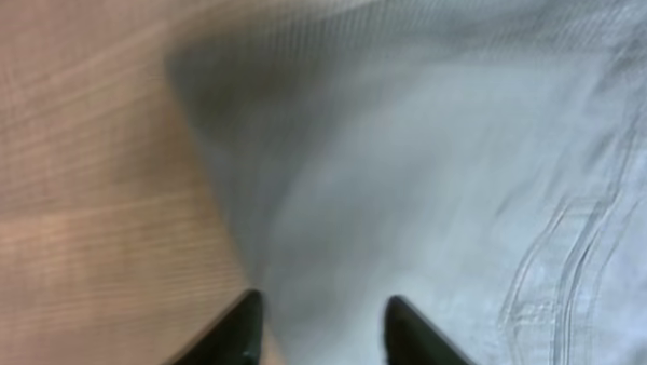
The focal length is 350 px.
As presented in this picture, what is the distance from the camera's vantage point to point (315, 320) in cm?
20.3

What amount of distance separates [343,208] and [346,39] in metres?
0.079

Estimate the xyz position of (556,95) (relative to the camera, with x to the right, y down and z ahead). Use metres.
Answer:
(0.109, -0.040, 0.161)

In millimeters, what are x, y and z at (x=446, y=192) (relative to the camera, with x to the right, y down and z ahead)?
(63, 5, 177)

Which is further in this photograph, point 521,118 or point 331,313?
point 331,313

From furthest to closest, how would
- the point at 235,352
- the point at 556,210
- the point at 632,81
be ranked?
the point at 556,210 > the point at 632,81 > the point at 235,352

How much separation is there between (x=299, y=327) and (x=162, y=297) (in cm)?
7.9

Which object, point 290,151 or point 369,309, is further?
point 369,309

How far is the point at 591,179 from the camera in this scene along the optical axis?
0.178 metres

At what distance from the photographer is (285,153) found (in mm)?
165

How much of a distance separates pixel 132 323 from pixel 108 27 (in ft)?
0.508

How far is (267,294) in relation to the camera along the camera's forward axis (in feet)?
0.638

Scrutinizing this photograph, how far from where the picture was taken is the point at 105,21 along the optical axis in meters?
0.141

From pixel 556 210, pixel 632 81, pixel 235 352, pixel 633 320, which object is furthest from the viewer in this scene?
pixel 633 320

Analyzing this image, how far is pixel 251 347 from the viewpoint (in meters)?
0.083

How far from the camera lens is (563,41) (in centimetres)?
15.2

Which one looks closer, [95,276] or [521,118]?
[521,118]

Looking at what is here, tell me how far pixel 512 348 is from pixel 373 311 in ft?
0.320

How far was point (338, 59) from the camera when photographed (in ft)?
0.495

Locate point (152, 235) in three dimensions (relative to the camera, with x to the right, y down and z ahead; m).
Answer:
(-0.087, 0.027, 0.178)

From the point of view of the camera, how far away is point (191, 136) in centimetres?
16.0

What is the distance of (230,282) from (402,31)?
0.496ft

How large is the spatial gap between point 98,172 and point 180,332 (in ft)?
0.332
